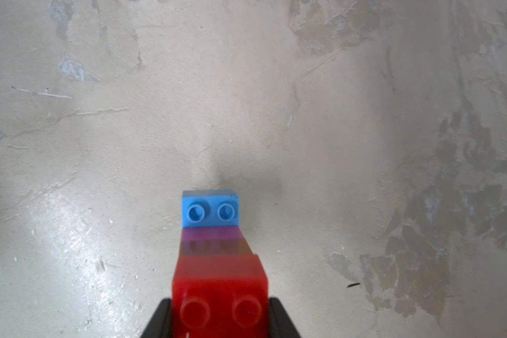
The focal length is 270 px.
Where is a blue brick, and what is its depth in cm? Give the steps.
Pixel: (208, 206)
Edge pixels: (181, 209), (238, 208)
Span in the image = √((238 - 181)² + (209 - 208)²) = 57 px
Actual span ≈ 3.1 cm
Distance from the camera = focal length × actual span / span in the image = 270 × 3.1 / 57 = 14.7 cm
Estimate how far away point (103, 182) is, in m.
0.20
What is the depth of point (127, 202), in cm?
20.0
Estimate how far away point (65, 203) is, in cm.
19.5
